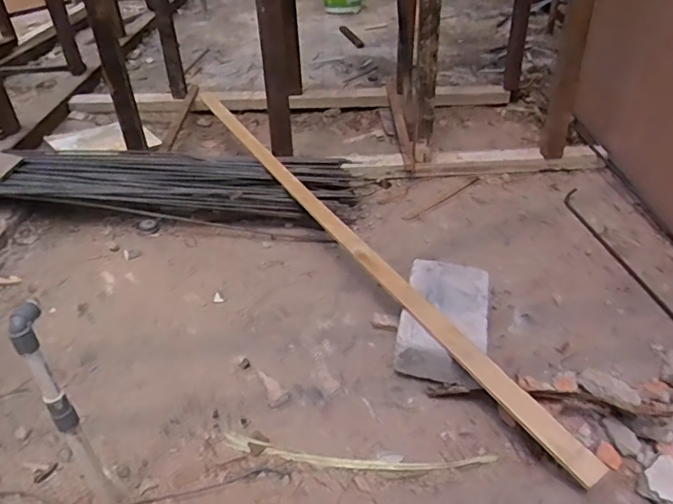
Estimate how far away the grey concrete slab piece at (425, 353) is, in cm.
130.3
